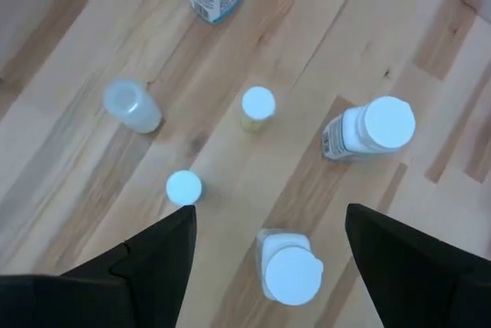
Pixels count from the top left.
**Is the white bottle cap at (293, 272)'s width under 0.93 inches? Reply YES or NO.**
NO

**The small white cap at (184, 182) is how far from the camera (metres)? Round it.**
roughly 0.22 metres

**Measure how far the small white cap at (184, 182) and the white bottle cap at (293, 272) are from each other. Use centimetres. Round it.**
roughly 10 centimetres

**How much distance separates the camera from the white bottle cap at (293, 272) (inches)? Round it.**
roughly 8 inches

